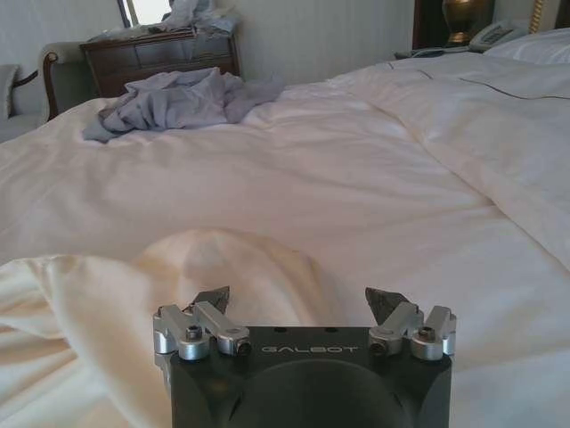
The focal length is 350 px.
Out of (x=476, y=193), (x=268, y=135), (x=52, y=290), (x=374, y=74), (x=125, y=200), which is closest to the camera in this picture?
(x=52, y=290)

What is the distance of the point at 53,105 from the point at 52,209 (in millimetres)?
2466

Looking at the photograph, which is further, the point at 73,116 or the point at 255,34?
the point at 255,34

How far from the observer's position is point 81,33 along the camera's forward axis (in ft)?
9.368

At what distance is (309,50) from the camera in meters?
3.015

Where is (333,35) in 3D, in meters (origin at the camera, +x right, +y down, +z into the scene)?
(0.450, -1.538, 2.967)

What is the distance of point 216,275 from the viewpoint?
0.796 ft

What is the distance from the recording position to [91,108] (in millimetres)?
1278

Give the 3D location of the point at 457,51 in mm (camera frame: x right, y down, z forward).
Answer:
(871, -811, 1712)

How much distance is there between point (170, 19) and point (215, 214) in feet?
8.667

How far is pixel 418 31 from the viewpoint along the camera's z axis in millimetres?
2877

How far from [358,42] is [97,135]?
8.990ft

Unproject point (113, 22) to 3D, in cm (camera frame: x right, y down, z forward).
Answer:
(-136.3, -157.5, 283.1)

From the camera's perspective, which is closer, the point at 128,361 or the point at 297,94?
the point at 128,361

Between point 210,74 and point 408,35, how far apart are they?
8.550 feet

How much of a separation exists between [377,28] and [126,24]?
81.29 inches

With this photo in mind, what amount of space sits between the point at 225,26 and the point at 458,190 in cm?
253.3

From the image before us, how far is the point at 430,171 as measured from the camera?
0.480m

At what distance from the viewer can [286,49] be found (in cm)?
300.3

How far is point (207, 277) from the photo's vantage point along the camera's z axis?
0.793ft

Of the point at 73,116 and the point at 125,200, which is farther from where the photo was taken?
the point at 73,116

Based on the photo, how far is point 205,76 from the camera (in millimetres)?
1038

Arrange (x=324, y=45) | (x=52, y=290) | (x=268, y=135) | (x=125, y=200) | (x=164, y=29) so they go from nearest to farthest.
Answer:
(x=52, y=290), (x=125, y=200), (x=268, y=135), (x=164, y=29), (x=324, y=45)
